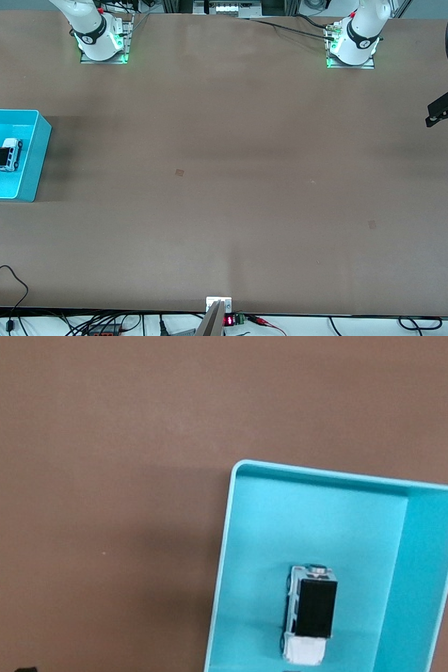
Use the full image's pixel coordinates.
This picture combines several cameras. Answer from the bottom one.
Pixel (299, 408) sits 20 in from the camera.
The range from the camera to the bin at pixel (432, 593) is 18 in.
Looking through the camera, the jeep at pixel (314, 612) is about 19 in away.
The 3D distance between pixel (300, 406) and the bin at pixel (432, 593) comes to 10 in.
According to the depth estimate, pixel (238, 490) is 20 in from the camera.
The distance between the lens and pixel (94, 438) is 20 in.
